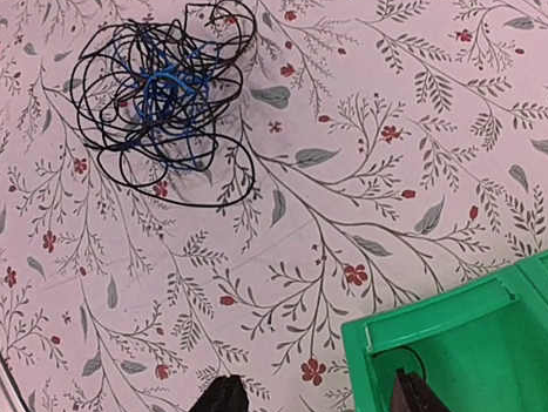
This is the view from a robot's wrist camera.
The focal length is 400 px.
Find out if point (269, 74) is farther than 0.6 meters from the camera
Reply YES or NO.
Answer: NO
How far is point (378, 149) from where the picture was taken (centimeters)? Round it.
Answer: 28
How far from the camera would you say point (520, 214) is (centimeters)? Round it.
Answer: 26
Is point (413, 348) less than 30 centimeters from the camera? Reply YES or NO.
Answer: YES
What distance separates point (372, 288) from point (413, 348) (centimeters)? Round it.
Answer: 5
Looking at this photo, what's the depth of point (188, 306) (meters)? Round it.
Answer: 0.29
